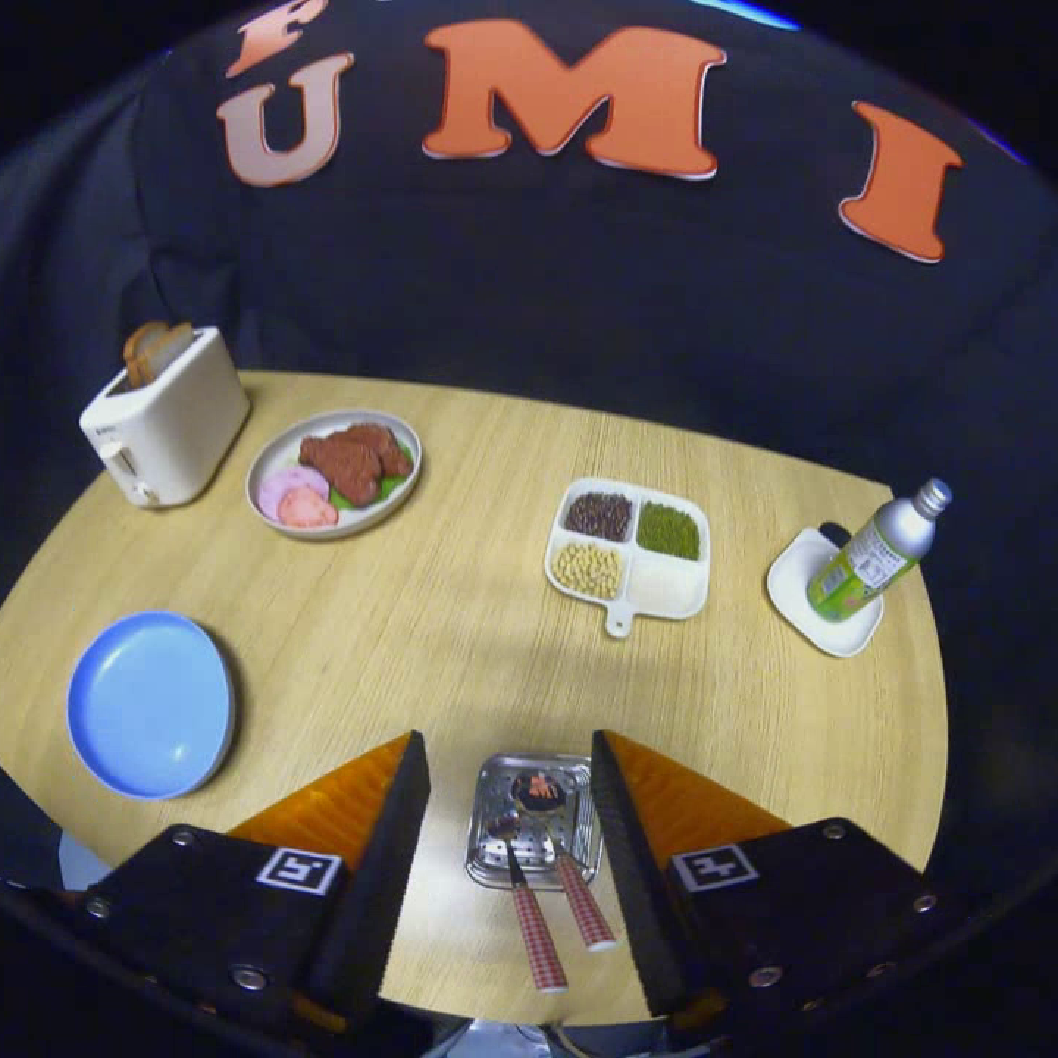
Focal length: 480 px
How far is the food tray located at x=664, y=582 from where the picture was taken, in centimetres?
40.7 cm.

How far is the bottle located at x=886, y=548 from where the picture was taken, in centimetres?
29.6 cm.

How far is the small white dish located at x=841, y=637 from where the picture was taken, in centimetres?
37.6 cm.

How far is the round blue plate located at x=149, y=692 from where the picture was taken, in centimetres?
33.4 cm.

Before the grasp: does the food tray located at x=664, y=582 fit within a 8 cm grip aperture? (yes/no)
No.

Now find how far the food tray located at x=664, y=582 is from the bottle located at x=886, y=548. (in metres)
0.199 m.

